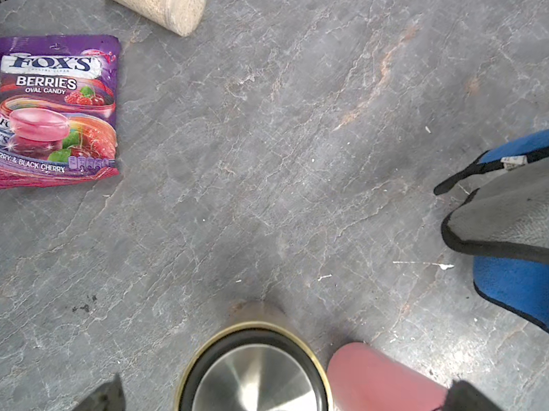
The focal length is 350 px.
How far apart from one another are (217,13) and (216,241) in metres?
0.26

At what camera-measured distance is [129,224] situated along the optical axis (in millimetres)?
372

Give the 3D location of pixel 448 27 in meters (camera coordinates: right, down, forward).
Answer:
(0.224, -0.215, 0.437)

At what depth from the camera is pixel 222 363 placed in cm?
13.8

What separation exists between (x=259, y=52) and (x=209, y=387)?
371 mm

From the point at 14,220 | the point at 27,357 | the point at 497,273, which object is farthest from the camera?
the point at 14,220

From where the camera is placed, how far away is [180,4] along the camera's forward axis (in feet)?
1.22

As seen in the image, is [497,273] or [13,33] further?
[13,33]

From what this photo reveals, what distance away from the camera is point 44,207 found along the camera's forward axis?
14.64 inches

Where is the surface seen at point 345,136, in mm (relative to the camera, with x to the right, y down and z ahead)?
(83, -76, 402)

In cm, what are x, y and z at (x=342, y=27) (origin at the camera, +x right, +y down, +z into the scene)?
(8.6, -20.9, 43.0)

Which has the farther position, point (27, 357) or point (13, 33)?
point (13, 33)

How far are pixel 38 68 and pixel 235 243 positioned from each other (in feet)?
0.88

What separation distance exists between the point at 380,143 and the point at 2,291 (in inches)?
16.84

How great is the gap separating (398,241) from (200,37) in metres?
0.32

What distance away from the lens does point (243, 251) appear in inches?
14.62

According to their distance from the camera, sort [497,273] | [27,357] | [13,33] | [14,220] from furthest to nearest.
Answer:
[13,33] > [14,220] > [27,357] > [497,273]

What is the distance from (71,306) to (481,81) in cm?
52.7

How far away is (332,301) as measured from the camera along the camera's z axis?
36.5 cm

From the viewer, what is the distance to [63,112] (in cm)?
35.4

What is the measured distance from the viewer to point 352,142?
1.315ft

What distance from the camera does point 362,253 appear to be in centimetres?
37.6

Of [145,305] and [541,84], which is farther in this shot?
[541,84]
